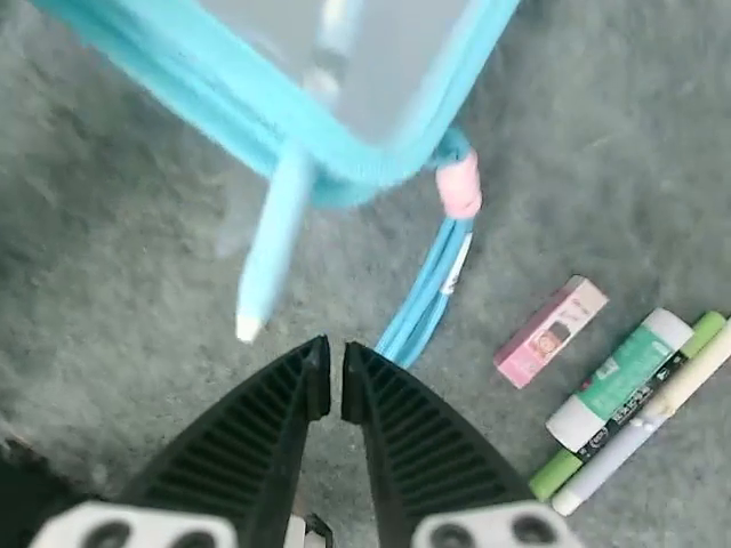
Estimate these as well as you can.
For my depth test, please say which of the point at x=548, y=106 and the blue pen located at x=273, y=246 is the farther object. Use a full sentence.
In terms of distance to the camera, between the point at x=548, y=106 and the blue pen located at x=273, y=246 the larger belongs to the point at x=548, y=106.
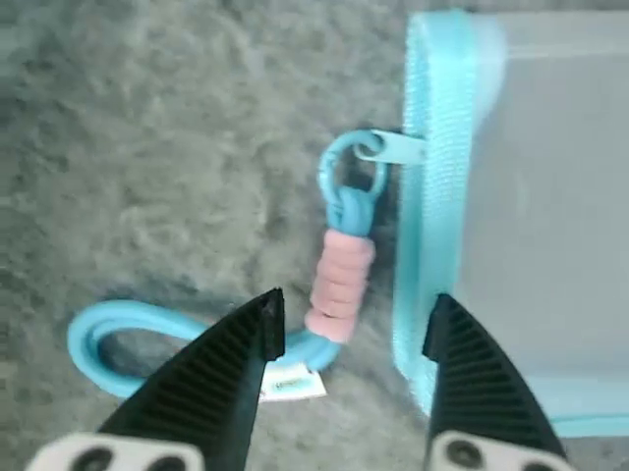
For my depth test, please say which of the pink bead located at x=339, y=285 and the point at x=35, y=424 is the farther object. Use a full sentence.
In terms of distance to the camera, between the pink bead located at x=339, y=285 and the point at x=35, y=424 the larger belongs to the point at x=35, y=424.
